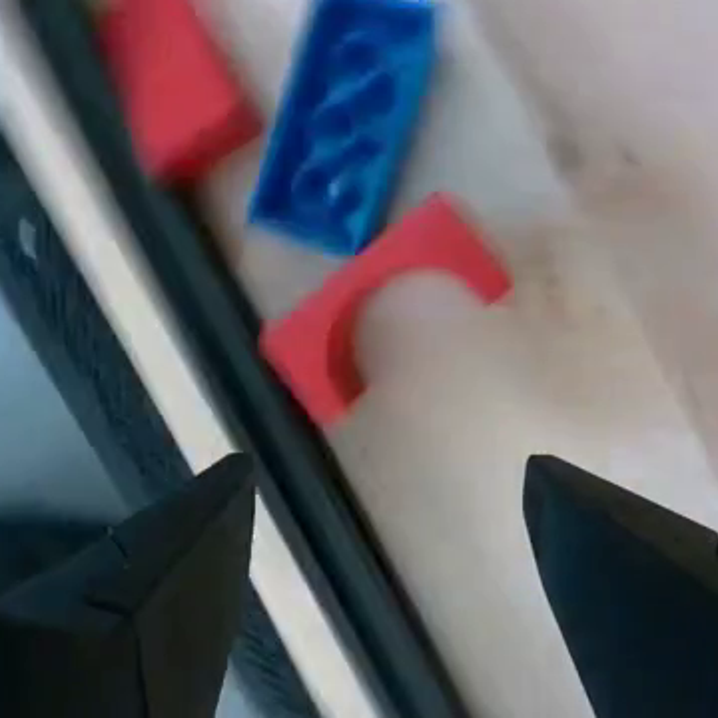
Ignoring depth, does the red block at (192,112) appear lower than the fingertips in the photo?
no
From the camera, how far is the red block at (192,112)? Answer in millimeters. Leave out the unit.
175
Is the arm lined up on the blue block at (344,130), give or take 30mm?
no
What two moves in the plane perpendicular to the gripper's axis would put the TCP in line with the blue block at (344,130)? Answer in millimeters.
7 to the left, 55 up
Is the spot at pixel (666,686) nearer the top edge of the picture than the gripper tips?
no
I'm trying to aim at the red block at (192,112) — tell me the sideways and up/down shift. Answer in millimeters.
48 to the left, 60 up
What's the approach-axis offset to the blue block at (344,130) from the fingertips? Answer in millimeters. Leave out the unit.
84
